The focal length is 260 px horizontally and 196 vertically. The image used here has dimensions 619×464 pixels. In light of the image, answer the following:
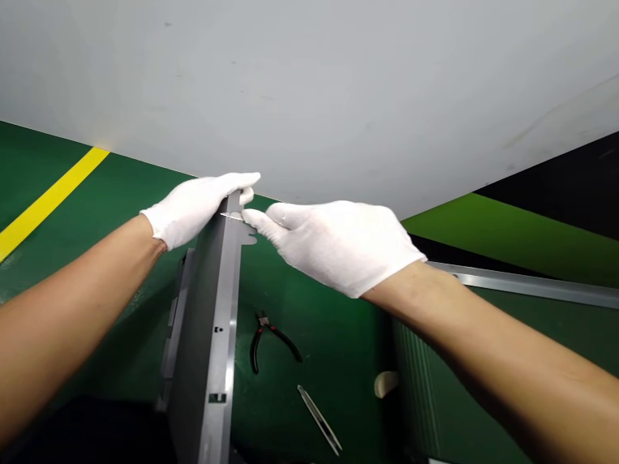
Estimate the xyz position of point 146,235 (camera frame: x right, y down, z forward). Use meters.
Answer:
(-0.145, 0.005, 0.203)

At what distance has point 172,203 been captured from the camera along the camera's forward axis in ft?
0.712

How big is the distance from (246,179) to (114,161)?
58.6 cm

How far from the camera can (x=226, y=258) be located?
8.49 inches

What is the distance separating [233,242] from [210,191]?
6.9 centimetres

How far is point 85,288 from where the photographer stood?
6.44 inches

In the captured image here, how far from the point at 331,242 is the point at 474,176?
66.5cm

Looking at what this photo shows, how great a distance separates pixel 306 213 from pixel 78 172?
67.1 cm

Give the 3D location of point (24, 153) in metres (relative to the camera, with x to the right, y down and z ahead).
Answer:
(-0.674, -0.255, 0.434)

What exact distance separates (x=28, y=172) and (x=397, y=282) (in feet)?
2.542

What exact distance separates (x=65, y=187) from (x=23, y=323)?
1.855 feet

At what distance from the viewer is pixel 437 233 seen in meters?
1.238

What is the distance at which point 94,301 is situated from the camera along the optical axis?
16.5 centimetres

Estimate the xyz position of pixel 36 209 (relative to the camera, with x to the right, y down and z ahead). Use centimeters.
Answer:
(-60.6, -6.5, 42.4)

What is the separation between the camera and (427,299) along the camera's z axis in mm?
205

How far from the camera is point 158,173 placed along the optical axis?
635mm

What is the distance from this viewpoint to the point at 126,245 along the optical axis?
0.190 meters

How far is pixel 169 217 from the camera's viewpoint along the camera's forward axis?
0.211m
